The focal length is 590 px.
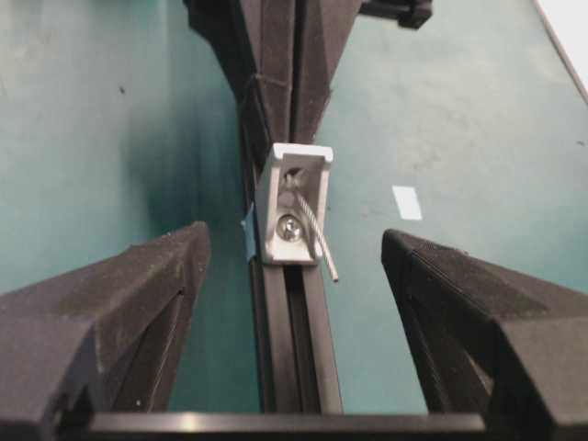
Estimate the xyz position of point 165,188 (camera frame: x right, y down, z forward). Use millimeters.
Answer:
(-47, -11, 233)

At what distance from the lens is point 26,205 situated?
0.703ft

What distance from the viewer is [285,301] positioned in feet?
0.58

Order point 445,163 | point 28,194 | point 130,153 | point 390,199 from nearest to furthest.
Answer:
point 28,194, point 130,153, point 390,199, point 445,163

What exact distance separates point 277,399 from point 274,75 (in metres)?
0.10

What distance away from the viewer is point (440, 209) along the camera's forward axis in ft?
0.86

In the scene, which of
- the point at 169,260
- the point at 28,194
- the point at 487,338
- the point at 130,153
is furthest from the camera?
the point at 130,153

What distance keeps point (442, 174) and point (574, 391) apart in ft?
0.65

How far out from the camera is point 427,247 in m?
0.14

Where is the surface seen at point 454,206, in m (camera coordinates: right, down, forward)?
(0.077, -0.005, 0.266)

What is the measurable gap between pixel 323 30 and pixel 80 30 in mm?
144

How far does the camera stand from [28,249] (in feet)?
0.67

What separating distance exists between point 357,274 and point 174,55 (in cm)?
13.6

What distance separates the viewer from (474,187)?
27.6cm

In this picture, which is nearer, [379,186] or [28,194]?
[28,194]

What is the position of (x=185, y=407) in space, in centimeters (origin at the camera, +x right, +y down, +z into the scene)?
(-3.2, 6.1, 18.8)

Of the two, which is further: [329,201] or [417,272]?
[329,201]

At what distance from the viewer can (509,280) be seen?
112mm

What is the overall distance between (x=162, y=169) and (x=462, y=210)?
135 mm

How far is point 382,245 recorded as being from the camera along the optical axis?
0.17 metres

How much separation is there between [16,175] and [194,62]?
3.94 inches

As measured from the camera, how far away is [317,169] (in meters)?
0.18
